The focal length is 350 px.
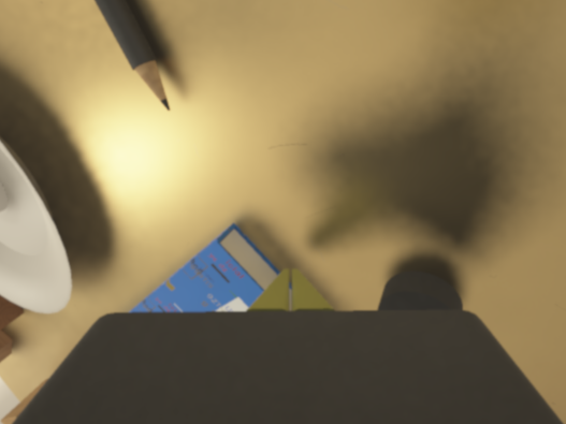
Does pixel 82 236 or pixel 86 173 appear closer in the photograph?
pixel 86 173

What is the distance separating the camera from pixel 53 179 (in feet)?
0.78

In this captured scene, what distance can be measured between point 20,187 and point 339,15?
249 mm

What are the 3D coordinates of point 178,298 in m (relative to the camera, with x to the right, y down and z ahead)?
(-0.059, 0.049, 0.211)

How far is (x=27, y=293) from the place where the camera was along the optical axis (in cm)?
31.3

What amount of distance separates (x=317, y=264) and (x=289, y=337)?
71mm

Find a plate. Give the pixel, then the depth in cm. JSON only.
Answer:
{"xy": [2, 238], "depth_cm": 31.2}

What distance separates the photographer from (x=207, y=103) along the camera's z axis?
15.0 centimetres

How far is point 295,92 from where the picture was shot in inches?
5.09

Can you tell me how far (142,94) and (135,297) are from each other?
161 mm

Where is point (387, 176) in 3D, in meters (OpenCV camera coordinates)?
(0.040, -0.014, 0.130)

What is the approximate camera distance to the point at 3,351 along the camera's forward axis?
0.47m

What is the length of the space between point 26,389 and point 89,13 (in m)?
0.61

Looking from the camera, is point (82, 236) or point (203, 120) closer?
point (203, 120)

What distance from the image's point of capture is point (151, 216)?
209 millimetres

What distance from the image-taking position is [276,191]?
0.16 m

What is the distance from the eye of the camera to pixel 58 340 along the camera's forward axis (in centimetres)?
39.2
